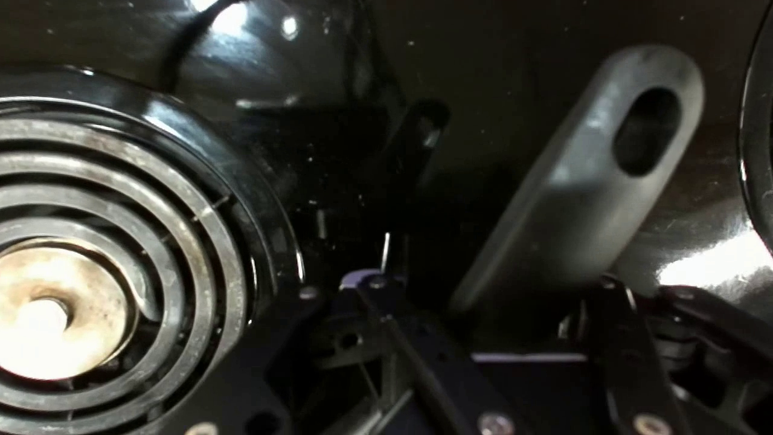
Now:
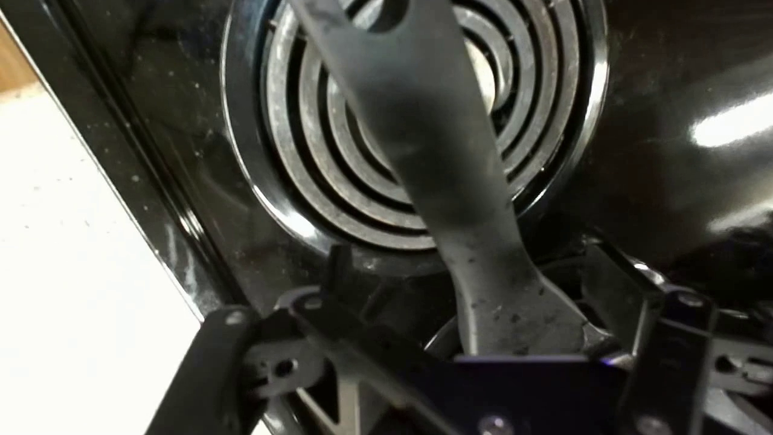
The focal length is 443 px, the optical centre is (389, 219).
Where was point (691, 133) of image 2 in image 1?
hidden
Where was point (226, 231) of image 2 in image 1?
out of view
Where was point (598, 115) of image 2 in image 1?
hidden
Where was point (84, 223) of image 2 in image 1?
out of view
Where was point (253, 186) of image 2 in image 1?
out of view
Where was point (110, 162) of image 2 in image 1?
out of view
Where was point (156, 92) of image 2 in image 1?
out of view
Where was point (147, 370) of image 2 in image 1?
out of view
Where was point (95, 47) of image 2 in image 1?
out of view
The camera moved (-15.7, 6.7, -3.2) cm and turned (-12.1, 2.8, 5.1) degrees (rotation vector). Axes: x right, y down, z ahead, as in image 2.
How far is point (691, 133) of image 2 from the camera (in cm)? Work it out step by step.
Match in image 1: hidden, so can't triangulate
Depth by eye ≈ 25.9 cm
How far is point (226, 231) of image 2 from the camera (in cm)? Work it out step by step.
Match in image 1: out of view, so can't triangulate
Depth by eye ≈ 20.1 cm
